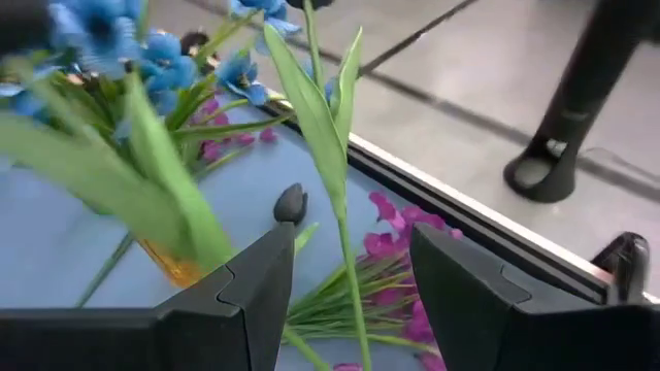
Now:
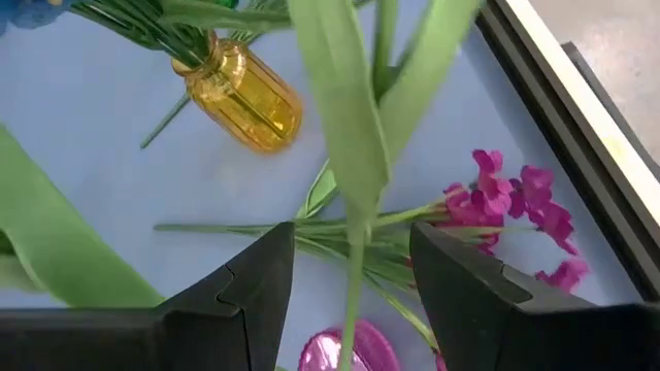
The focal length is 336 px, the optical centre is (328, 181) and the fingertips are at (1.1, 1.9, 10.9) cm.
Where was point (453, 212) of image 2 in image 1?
[373, 253]
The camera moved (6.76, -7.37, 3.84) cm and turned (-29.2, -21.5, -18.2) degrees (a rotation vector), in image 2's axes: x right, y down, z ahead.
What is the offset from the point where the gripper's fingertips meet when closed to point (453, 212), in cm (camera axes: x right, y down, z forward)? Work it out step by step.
In image 1: (373, 253)
Lens distortion: small
With the camera's turn undone = (373, 253) rotated by (29.2, 21.5, 18.2) degrees = (517, 112)
Shift in y = 112 - 212 = -100 px
Pixels from centre = 112 - 181 = -69 px
Depth = (focal length * move down - pixels from centre * move ahead) / shift = (336 * (-7.37) - (-69) * 3.84) / (-100) = (-2476.32 - (-264.96)) / (-100) = -2211.36 / (-100) = 22.1 cm
Right of the camera = (x - centre x) * depth / focal length = (453 - 328) * 22.1 / 336 = 8.2 cm
Down from the camera = (y - centre y) * depth / focal length = (212 - 181) * 22.1 / 336 = 2.0 cm
From the fingertips = (right, down, depth) - fingertips = (8.2, 2.0, 22.1) - (1.1, 1.9, 10.9) = (7.1, 0.1, 11.2) cm
Between the fingers? no
